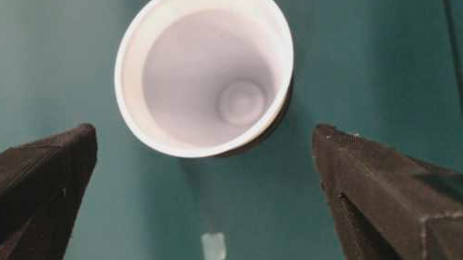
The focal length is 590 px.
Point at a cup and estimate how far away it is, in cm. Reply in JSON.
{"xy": [205, 59], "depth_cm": 29.3}
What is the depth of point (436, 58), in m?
0.325
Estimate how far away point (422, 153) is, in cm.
32.2
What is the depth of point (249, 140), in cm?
23.4
